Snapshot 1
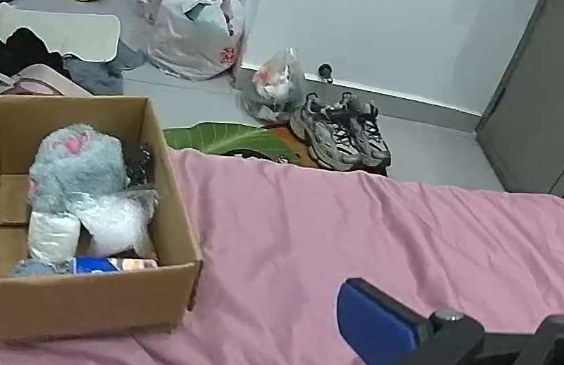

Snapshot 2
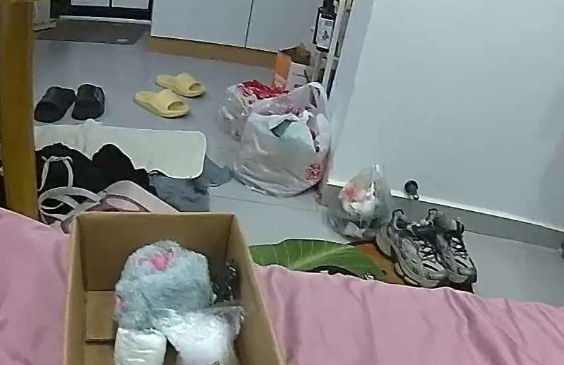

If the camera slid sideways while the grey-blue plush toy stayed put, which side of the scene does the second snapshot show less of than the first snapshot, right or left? Right.
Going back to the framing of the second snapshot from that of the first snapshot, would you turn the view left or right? Left.
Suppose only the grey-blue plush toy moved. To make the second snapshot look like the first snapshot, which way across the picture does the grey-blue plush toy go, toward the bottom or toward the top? Toward the top.
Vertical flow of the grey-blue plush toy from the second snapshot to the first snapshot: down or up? Up.
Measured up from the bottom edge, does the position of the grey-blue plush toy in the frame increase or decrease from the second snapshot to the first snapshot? Increase.
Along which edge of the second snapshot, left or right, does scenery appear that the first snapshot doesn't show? Left.
